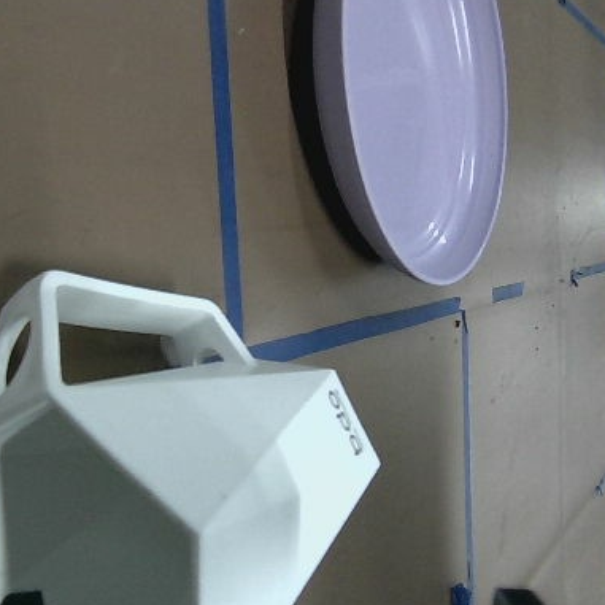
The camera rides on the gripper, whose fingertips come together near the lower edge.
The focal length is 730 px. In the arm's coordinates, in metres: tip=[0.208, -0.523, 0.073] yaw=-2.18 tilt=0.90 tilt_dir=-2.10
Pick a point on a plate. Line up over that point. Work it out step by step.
Plate: pixel (410, 86)
Going straight down, the gripper lands at: (264, 597)
Gap right in the picture ≈ 0.234 m
Gap up in the picture ≈ 0.177 m
Picture right, in the arm's axes = (cos(yaw), sin(yaw)) = (cos(-2.18), sin(-2.18)) = (-0.572, -0.820)
Picture up, in the arm's axes = (-sin(yaw), cos(yaw)) = (0.820, -0.572)
Move = gap right × picture right + gap up × picture up = 0.234 × (-0.572, -0.820) + 0.177 × (0.820, -0.572) = (0.011, -0.293) m
Goal = tip + move = (0.208, -0.523) + (0.011, -0.293) = (0.219, -0.816) m
Distance to move = √(0.011² + (-0.293)²) = 0.293 m
Lined up to begin with (within 0.02 m)? 0.293 ≥ 0.02, so no
